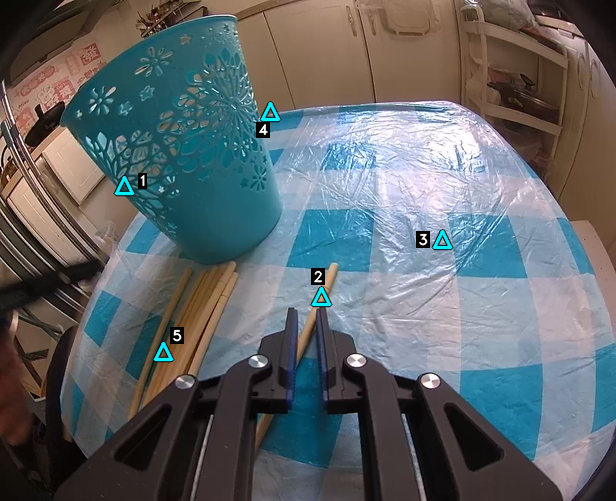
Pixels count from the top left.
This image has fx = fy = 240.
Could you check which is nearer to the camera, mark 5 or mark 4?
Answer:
mark 5
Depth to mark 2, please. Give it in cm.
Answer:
13.7 centimetres
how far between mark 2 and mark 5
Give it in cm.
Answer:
11.7 centimetres
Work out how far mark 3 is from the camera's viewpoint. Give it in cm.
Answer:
13.9 centimetres
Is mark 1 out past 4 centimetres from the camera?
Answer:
yep
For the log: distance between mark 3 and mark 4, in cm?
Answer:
112.5 centimetres
